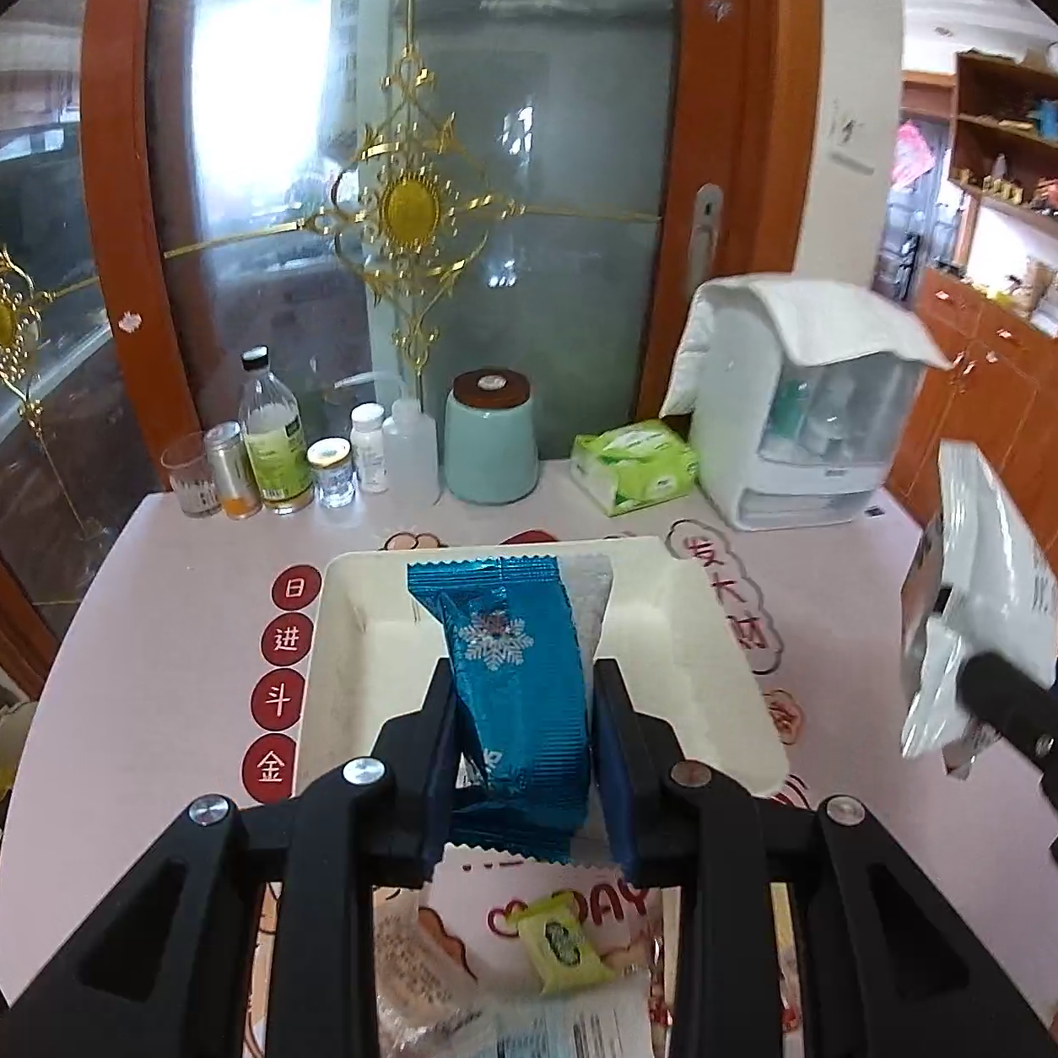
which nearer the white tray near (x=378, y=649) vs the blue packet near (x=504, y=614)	the blue packet
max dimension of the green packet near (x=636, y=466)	15.3 cm
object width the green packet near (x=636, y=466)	10.1 cm
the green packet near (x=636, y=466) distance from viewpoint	58.3 cm
